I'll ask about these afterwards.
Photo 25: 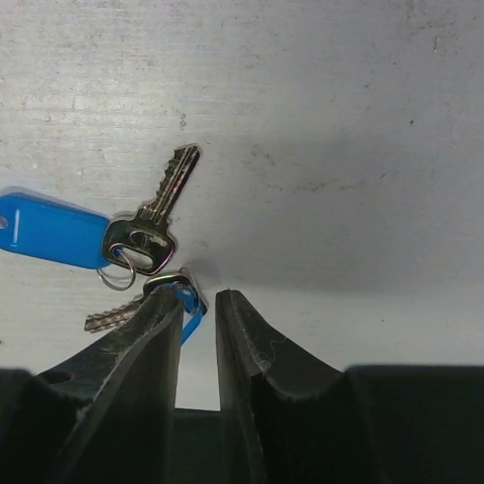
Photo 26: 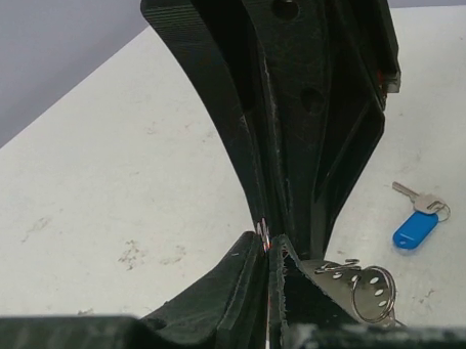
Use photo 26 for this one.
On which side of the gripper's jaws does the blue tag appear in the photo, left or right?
right

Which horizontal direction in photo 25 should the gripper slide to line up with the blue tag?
left

